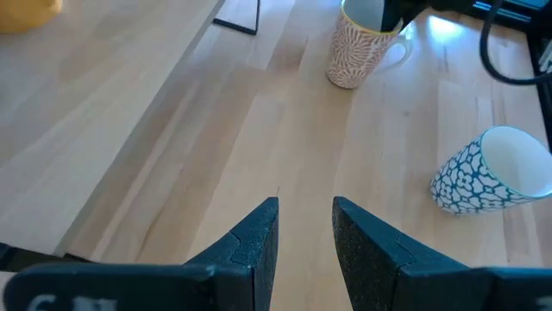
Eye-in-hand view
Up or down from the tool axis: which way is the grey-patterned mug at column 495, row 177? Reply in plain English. It's down.
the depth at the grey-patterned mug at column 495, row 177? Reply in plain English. 27.7 cm.
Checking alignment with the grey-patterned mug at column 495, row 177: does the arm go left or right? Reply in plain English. The answer is right.
